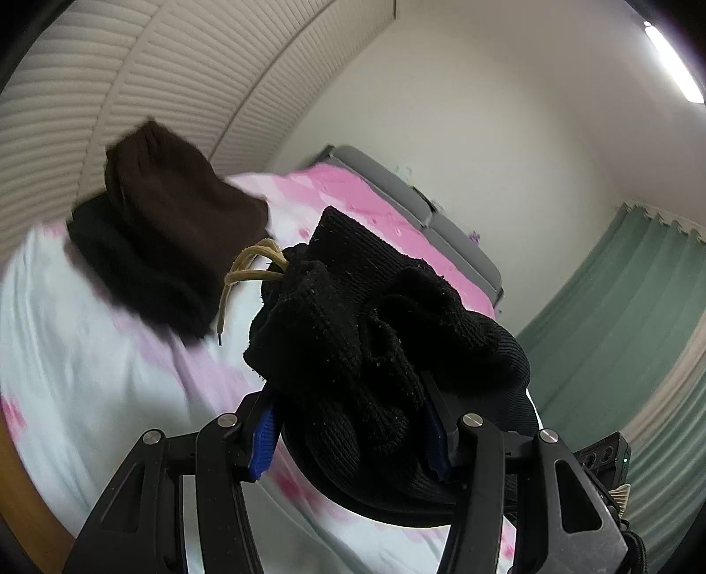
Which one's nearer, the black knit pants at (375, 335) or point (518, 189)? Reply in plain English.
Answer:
Should be the black knit pants at (375, 335).
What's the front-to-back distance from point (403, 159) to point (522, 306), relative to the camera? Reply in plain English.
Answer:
Depth difference is 0.31 meters.
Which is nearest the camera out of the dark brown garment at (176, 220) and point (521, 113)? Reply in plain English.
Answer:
The dark brown garment at (176, 220) is closer.
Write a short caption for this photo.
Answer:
Gripper holding dark clothing over a bed
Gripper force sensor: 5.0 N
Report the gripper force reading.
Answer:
5.0 N
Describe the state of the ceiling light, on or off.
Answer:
The ceiling light is switched on.
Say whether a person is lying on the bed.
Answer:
No, nobody is.
